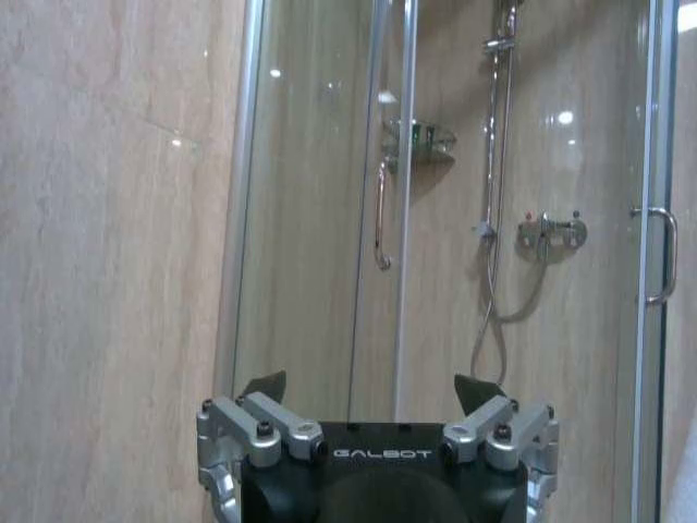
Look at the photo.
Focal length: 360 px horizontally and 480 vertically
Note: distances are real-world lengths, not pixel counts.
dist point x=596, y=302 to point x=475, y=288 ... 37.9 centimeters
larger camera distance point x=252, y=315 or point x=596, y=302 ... Point x=596, y=302
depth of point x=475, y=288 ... 133.7 centimeters
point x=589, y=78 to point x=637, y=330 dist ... 75.5 centimeters
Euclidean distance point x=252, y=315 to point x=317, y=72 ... 43.6 centimeters
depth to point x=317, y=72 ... 78.3 centimeters
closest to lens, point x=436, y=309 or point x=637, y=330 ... Point x=637, y=330
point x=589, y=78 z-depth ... 117.2 centimeters
